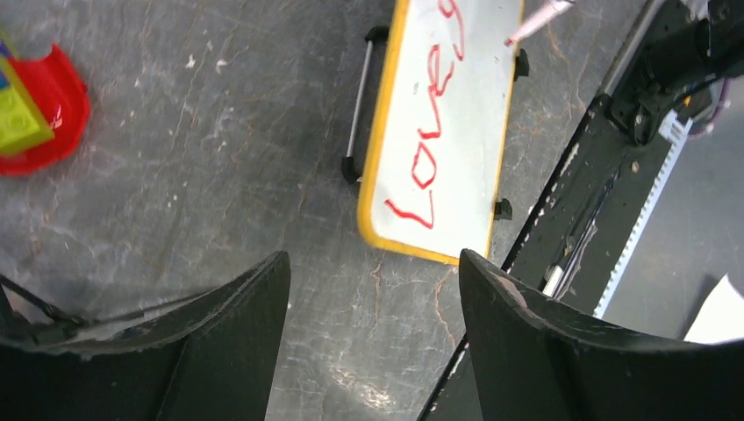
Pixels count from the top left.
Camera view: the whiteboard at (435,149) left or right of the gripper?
Pretty sure it's right.
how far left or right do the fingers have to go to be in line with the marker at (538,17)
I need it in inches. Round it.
Roughly 4 inches right for the marker at (538,17).
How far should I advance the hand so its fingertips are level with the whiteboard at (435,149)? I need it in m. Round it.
0.11 metres in the pointing direction.
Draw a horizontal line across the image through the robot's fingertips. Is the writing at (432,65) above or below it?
In the image, the writing at (432,65) is above the robot's fingertips.
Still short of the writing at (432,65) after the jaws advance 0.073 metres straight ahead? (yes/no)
Yes
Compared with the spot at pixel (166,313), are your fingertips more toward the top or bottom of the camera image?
The fingertips are nearer the top of the camera image than the spot at pixel (166,313).
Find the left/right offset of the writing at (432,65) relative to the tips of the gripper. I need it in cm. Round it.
For the writing at (432,65): 4 centimetres right.
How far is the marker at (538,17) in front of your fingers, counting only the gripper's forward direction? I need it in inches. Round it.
It's 6 inches.
